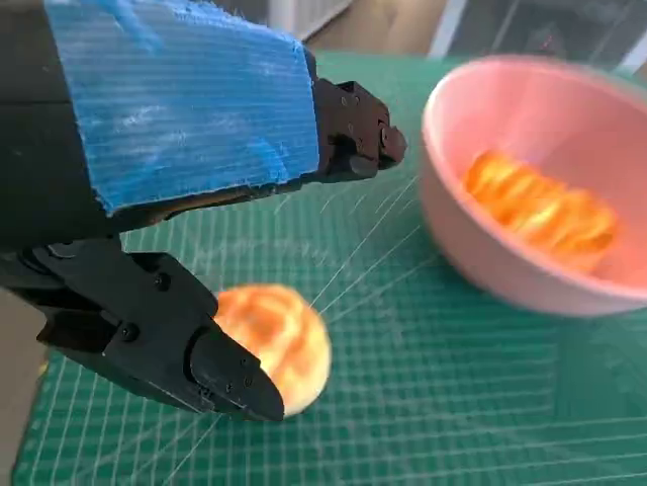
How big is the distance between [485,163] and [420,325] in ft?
0.40

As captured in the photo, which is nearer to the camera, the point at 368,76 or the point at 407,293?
the point at 407,293

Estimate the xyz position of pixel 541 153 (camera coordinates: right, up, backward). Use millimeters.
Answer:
(187, 79, -336)

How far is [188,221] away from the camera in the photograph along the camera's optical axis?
11.50 inches

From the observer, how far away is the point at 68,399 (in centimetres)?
21.9

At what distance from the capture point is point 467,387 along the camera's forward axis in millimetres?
247

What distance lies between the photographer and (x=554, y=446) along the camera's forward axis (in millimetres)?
232

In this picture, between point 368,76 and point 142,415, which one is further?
point 368,76

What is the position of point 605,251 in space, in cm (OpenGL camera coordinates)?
(18.3, -0.4, -25.4)

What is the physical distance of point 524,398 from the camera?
24.6 centimetres

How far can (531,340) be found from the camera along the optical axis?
0.27 meters

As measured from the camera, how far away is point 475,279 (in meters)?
0.25

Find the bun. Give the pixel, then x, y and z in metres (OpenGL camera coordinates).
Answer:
[287, 340], at (-0.018, -0.050, -0.208)

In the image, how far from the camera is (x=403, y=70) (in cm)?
43.2

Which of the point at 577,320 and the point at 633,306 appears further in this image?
the point at 577,320

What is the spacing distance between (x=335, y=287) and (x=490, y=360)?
4.45 inches

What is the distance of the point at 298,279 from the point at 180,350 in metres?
0.19

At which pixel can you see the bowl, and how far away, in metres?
[476, 262], 0.230 metres

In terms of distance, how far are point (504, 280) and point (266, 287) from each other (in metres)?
0.14
